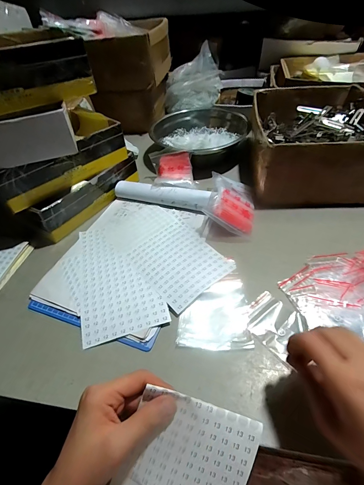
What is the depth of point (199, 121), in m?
0.646
